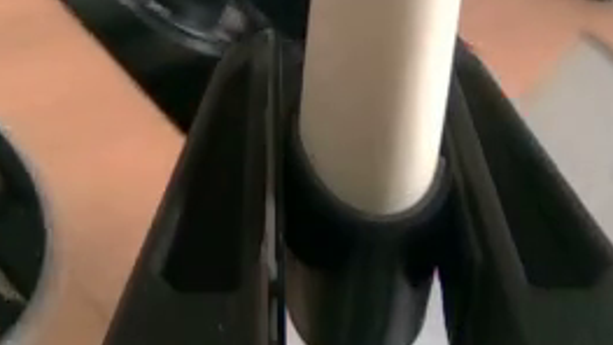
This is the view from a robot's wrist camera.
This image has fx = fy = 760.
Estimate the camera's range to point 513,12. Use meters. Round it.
1.30

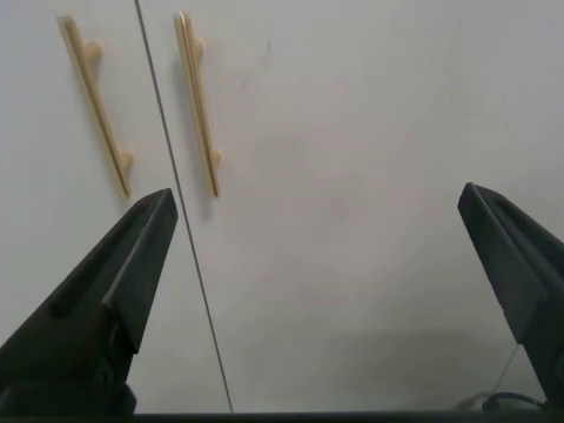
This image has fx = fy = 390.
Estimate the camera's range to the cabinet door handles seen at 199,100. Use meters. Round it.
0.29

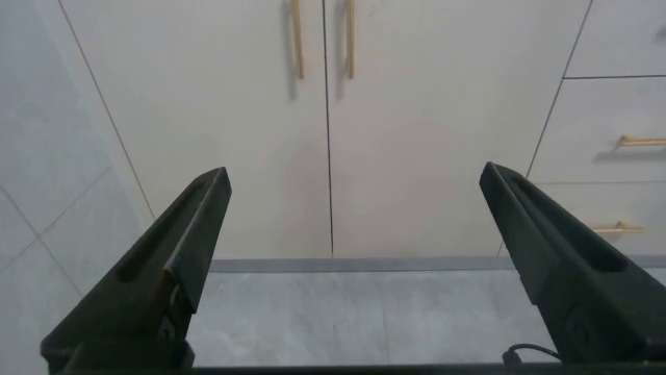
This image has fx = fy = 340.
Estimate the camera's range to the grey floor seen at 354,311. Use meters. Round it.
0.87

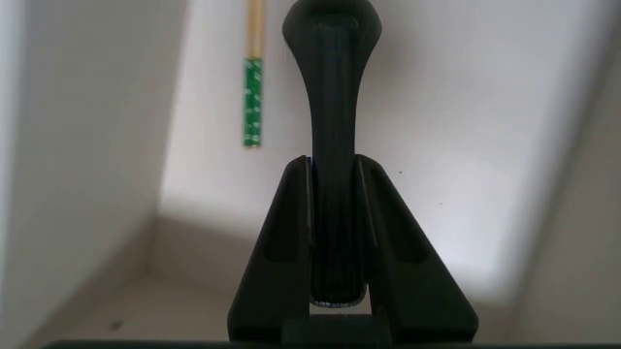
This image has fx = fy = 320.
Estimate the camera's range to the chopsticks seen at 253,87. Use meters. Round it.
0.27

